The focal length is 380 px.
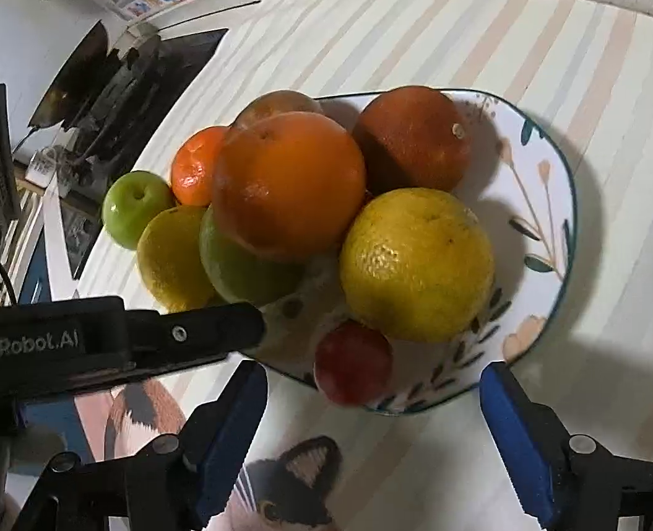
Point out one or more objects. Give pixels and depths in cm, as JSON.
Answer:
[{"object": "fruits", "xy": [288, 185], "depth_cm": 13.2}, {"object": "floral plate", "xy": [549, 194], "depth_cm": 13.5}]

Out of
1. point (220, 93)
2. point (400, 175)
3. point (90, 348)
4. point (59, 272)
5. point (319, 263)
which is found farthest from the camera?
point (59, 272)

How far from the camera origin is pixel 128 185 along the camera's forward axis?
230 mm

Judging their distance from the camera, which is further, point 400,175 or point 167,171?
point 167,171

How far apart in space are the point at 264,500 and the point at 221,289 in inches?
4.87

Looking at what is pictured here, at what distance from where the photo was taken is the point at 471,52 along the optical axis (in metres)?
0.210

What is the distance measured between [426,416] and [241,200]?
12.0cm

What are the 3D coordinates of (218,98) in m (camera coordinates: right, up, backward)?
(-0.119, 0.177, -0.372)

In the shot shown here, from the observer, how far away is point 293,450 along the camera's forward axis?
0.191m

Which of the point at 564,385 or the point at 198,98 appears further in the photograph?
the point at 198,98

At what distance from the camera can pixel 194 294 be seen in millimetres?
209

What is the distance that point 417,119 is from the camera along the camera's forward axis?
0.467 ft

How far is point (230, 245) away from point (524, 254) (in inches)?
5.11

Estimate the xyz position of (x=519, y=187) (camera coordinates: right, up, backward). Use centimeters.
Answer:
(8.5, 3.5, -15.3)

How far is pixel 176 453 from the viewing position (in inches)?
2.84

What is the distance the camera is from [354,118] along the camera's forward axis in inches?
8.37

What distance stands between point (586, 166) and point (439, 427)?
14.2cm

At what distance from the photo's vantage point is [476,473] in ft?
0.452
